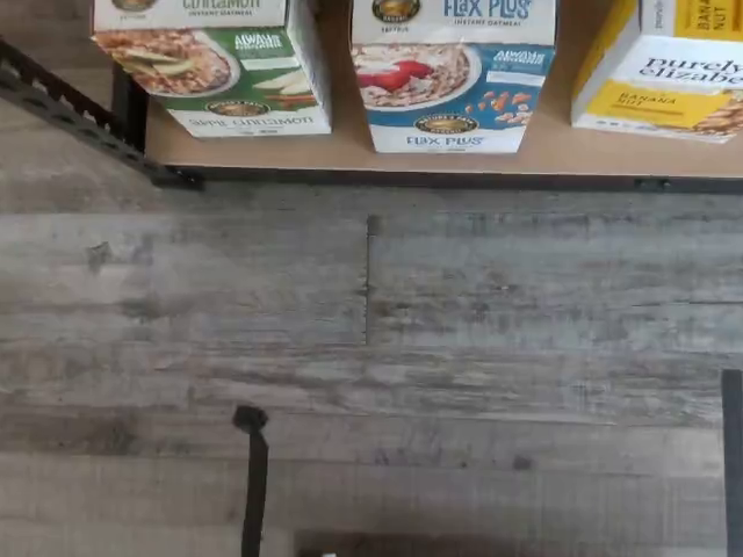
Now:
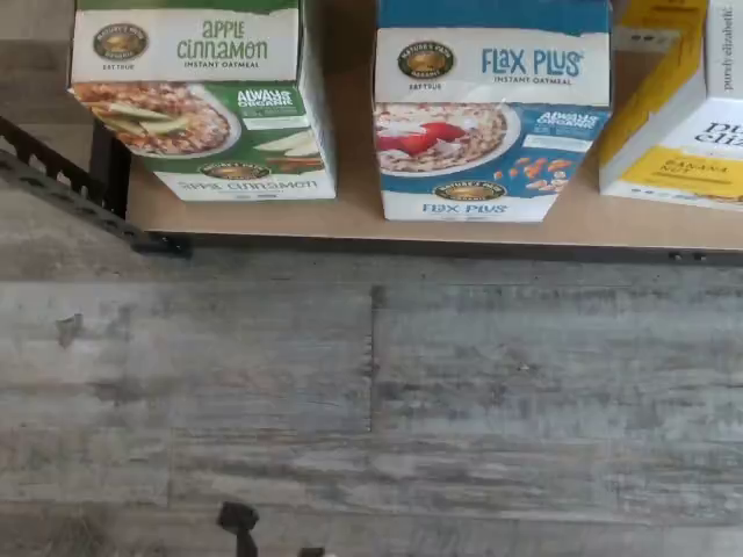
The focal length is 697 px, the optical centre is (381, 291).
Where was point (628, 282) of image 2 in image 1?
[601, 209]
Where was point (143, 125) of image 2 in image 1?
[155, 68]
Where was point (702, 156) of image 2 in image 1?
[649, 88]
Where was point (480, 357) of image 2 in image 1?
[464, 279]
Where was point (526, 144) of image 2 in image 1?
[489, 79]
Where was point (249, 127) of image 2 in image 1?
[246, 67]
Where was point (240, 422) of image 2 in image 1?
[251, 337]
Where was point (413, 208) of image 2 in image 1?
[399, 141]
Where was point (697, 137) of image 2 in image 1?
[640, 71]
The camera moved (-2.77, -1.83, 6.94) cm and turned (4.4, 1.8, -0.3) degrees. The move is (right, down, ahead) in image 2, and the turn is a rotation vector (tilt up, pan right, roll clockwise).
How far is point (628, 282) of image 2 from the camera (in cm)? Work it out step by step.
Match in image 1: (601, 209)
Lens distortion: small
With the camera's turn undone = (601, 209) rotated by (-4.4, -1.8, 0.3) degrees = (576, 264)
Parallax in x = 576 - 628 = -52 px
Pixels from centre = 576 - 381 = 195 px
Depth = (focal length × move right - pixels from centre × move ahead) / parallax = (697 × (-2.77) - 195 × 6.94) / (-52) = (-1930.69 - 1353.3) / (-52) = -3283.99 / (-52) = 63.2 cm
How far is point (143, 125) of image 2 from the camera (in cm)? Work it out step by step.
Match in image 1: (155, 68)
Lens distortion: small
With the camera's turn undone = (155, 68) rotated by (-4.4, -1.8, 0.3) degrees = (137, 122)
Parallax in x = 137 - 143 = -6 px, too small to triangulate
Depth ≈ 41.9 cm
